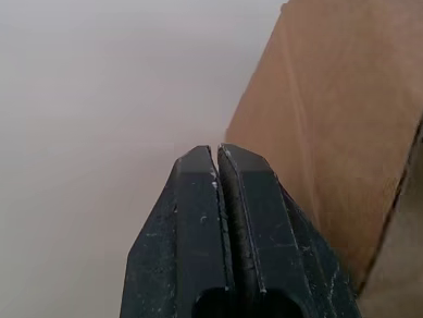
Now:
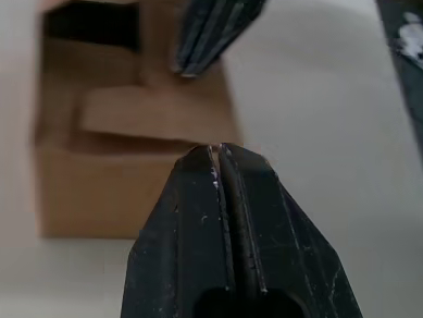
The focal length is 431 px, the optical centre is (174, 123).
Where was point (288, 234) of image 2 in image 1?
on the gripper
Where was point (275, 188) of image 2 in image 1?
on the gripper
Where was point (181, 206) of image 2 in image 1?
on the gripper
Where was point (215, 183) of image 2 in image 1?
on the gripper
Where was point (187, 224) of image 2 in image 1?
on the gripper
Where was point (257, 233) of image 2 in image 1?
on the gripper
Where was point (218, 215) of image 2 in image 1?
on the gripper
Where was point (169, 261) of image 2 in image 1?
on the gripper
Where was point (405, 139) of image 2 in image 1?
out of view
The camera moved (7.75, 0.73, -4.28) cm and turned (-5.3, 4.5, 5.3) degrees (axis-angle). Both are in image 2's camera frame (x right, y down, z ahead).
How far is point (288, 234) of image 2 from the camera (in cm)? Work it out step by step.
Match in image 1: it moves with the camera, so can't triangulate
Estimated depth ≈ 6.5 cm
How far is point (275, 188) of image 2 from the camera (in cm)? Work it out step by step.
Match in image 1: it moves with the camera, so can't triangulate
Estimated depth ≈ 7.3 cm
